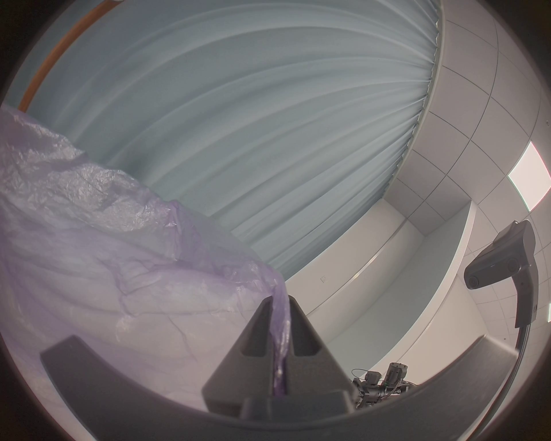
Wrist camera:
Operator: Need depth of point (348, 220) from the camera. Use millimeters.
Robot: 1814 millimeters.
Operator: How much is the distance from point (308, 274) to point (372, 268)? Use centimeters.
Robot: 98.7 centimeters.
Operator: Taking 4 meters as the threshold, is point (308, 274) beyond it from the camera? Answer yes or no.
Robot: No.
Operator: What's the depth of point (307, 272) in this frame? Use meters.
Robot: 2.141 meters.
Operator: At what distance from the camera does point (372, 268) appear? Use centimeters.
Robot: 192.5 centimeters.
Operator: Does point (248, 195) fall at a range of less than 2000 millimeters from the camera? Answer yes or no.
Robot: Yes.
